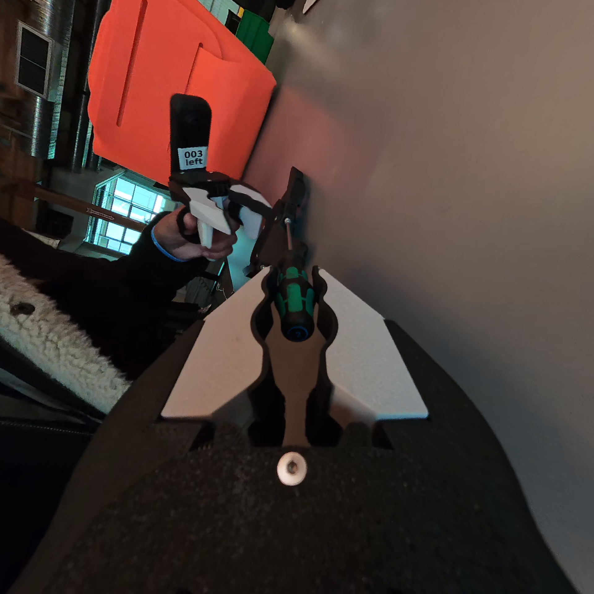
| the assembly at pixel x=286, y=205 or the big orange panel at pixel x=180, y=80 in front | The assembly. |
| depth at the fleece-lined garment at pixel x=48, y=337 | 25.2 centimeters. |
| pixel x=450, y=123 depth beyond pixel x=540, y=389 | 5.6 centimeters. |
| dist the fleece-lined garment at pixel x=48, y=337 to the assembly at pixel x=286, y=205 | 27.4 centimeters. |
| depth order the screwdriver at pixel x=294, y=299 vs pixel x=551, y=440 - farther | The screwdriver at pixel x=294, y=299. |
